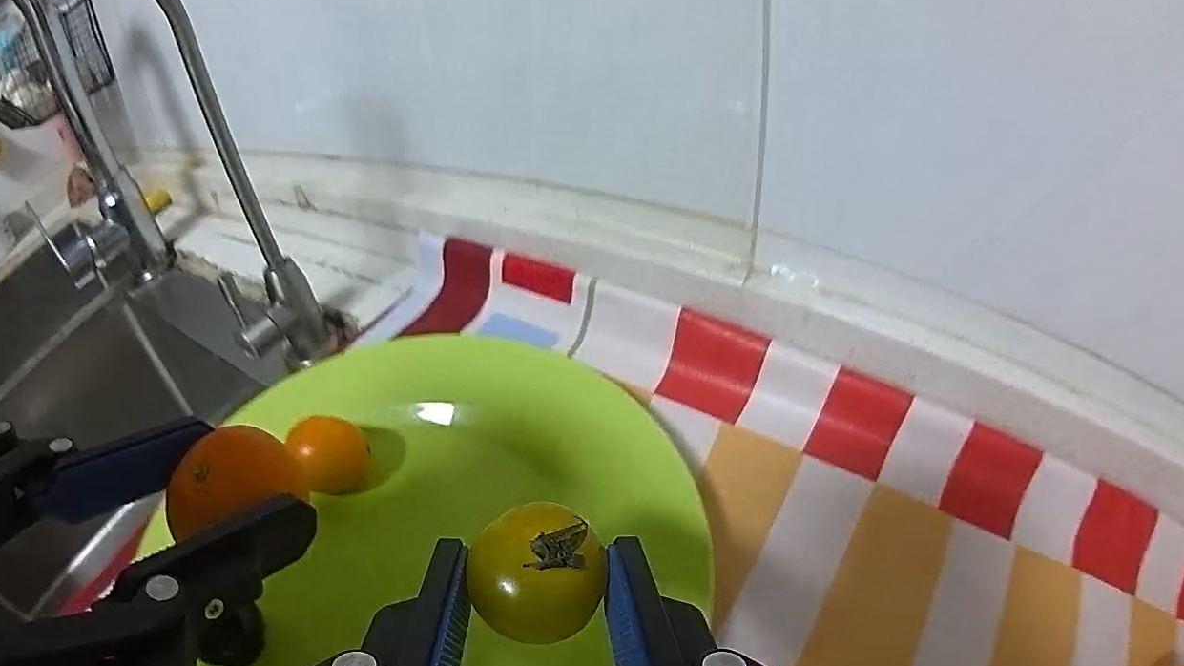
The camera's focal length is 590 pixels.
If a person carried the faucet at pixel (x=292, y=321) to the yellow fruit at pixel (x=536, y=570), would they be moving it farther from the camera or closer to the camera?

closer

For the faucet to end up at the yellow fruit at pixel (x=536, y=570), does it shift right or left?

right

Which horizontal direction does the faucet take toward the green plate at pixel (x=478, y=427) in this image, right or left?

right

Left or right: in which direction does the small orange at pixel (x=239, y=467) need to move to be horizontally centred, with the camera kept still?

right

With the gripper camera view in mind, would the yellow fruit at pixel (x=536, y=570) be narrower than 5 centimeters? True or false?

True.

